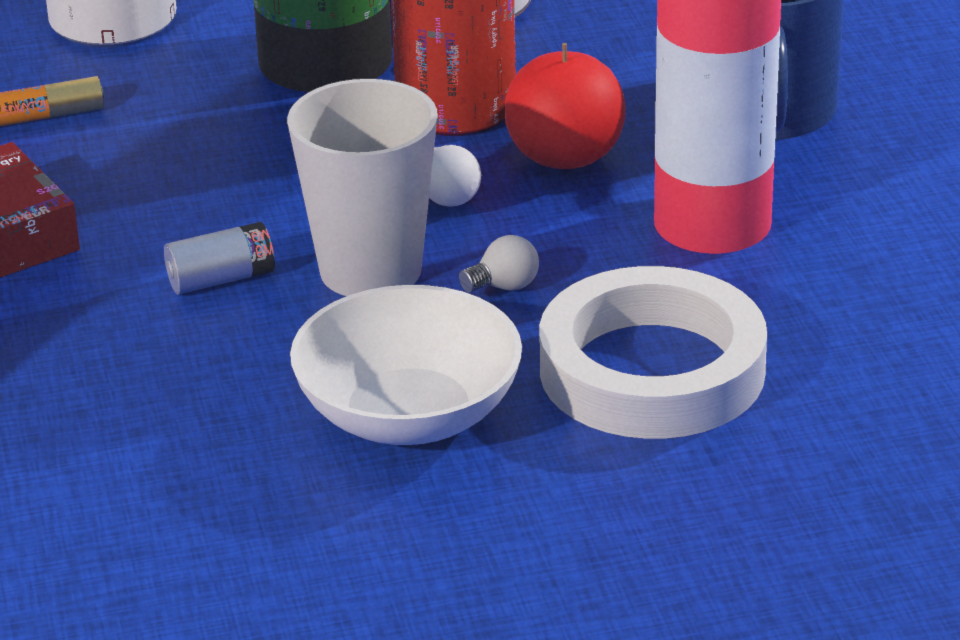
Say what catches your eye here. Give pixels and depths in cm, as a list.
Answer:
- cup (365, 188): 133.0 cm
- battery (219, 257): 137.3 cm

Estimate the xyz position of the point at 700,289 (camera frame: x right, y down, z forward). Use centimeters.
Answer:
(10.6, -1.5, 133.4)

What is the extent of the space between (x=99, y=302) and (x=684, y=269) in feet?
0.952

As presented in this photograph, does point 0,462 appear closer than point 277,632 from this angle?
No

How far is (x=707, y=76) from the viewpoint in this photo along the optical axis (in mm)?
1345

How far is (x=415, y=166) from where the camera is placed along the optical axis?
4.381ft

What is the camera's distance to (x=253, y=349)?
1343mm

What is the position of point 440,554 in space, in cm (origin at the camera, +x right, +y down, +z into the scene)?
(-1.7, 10.2, 121.3)

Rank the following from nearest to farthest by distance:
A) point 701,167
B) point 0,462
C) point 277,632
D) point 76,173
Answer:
point 277,632
point 0,462
point 701,167
point 76,173

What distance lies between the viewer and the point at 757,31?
1.336 m

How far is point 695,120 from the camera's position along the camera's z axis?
1361mm

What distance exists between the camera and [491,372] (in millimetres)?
1300

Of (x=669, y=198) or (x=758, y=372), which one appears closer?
(x=758, y=372)

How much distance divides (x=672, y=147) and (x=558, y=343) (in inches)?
5.44

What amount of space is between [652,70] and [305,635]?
502 mm

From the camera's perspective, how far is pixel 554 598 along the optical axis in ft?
3.894

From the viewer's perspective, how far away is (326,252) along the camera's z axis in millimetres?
1368

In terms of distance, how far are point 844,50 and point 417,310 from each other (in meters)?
0.371
